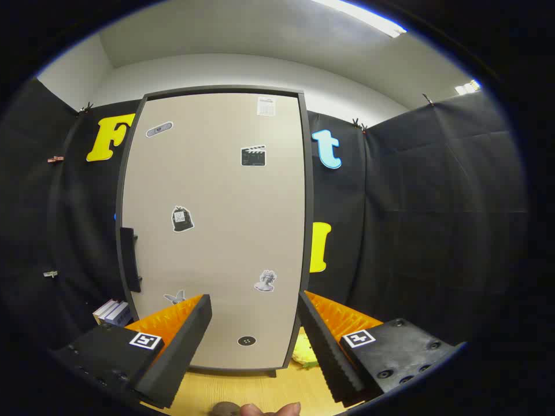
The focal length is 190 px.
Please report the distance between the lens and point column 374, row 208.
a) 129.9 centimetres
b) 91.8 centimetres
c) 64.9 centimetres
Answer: b
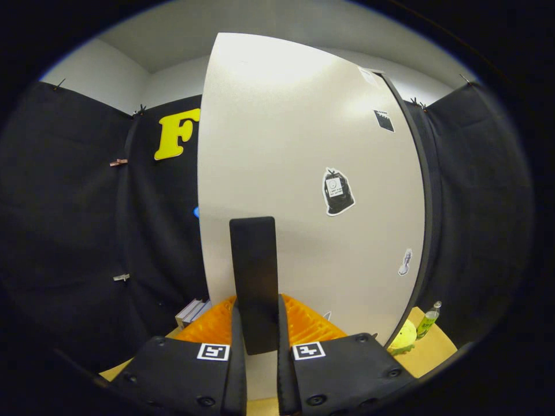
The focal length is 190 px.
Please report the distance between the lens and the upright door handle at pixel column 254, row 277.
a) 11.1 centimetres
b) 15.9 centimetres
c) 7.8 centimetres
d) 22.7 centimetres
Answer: a
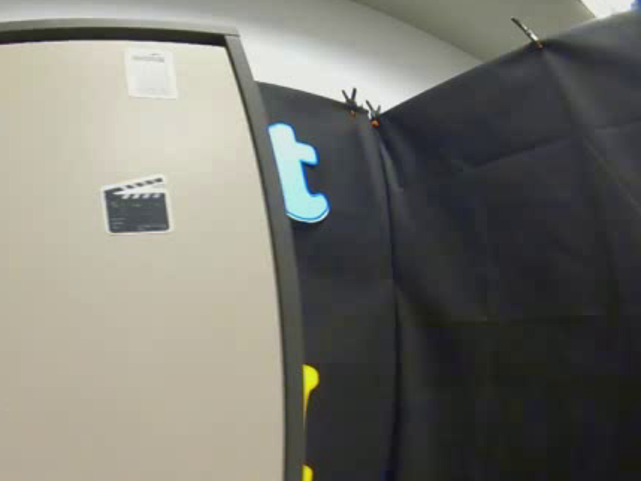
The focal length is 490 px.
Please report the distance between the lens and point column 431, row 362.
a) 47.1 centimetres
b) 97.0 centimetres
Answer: b
